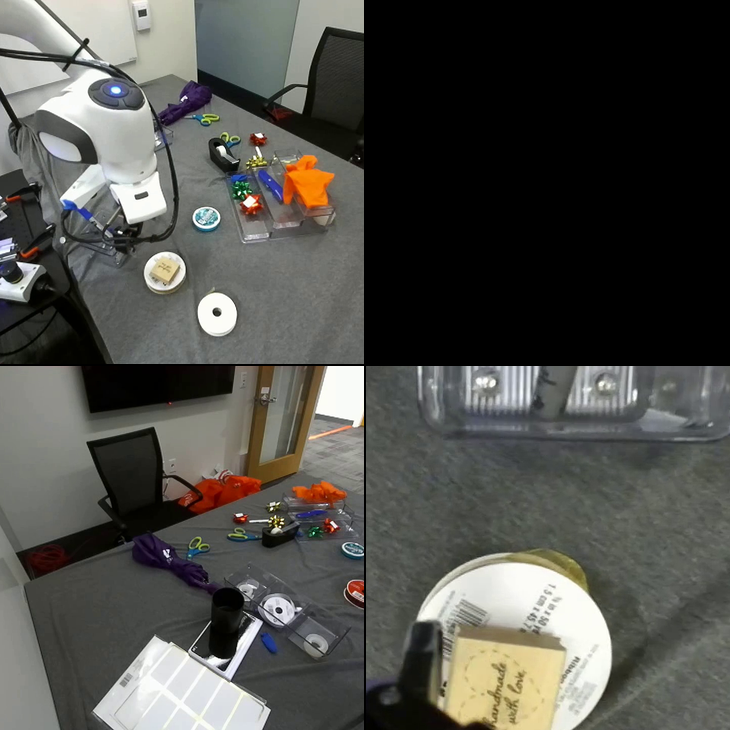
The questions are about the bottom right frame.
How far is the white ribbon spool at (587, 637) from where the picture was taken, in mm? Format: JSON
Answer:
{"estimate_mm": 276}
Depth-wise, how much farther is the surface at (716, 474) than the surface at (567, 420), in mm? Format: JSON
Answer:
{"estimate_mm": 53}
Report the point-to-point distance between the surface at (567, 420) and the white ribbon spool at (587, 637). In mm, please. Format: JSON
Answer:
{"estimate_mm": 104}
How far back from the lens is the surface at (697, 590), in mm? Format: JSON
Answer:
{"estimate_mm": 303}
